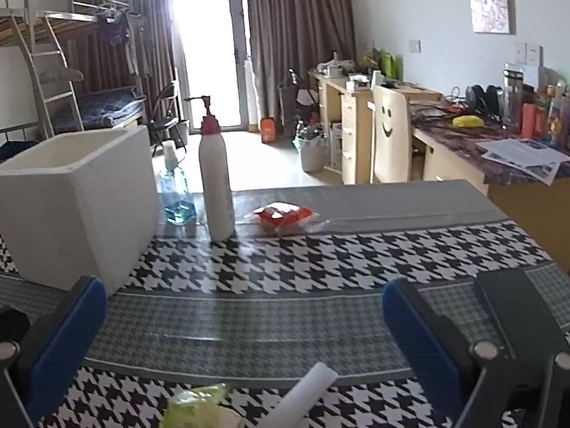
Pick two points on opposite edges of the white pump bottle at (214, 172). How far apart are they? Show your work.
Physical size ≈ 19.8 cm
Endpoints: (205, 96), (223, 241)
Size in pixels = √((223 − 205)² + (241 − 96)²) = 146 px
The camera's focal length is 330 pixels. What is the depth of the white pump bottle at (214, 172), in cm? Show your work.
Distance = focal length × physical size ÷ size in pixels = 330 × 19.8 ÷ 146 = 44.8 cm
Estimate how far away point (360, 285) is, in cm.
34.9
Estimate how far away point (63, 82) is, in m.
1.964
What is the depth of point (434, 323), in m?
0.076
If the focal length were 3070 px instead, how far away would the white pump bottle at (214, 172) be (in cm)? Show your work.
Distance = focal length × physical size ÷ size in pixels = 3070 × 19.8 ÷ 146 = 416.3 cm
